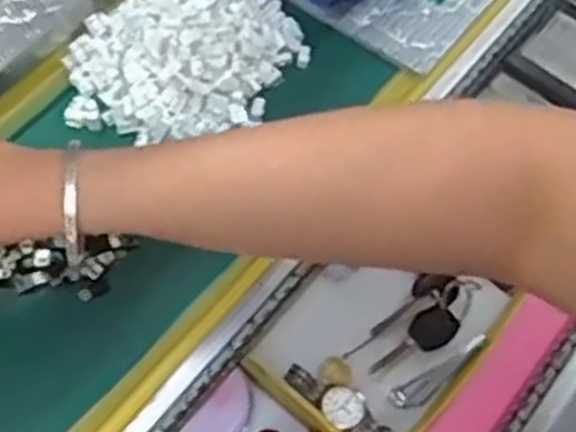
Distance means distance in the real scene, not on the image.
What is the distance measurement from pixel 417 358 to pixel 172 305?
0.18 meters

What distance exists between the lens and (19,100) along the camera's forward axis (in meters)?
0.53

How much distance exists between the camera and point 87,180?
14.46 inches

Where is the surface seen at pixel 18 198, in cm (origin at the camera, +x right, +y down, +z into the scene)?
(-11.8, -0.8, 36.1)

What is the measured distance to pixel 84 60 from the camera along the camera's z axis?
20.86 inches

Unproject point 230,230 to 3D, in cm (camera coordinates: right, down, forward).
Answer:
(-2.7, 0.6, 38.5)

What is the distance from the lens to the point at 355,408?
0.54 metres

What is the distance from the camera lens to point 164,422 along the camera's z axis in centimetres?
45.4

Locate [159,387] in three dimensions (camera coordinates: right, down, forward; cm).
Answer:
(-6.9, 9.1, 45.1)

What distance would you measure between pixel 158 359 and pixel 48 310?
68mm

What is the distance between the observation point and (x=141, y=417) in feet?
1.46

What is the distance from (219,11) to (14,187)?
213 millimetres

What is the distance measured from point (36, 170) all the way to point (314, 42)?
25.2 cm

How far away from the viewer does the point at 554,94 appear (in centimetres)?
68.4

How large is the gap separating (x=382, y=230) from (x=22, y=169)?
0.16 metres

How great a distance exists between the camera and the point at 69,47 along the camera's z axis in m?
0.53

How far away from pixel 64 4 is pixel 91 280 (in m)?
0.26

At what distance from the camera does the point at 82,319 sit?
0.47 metres
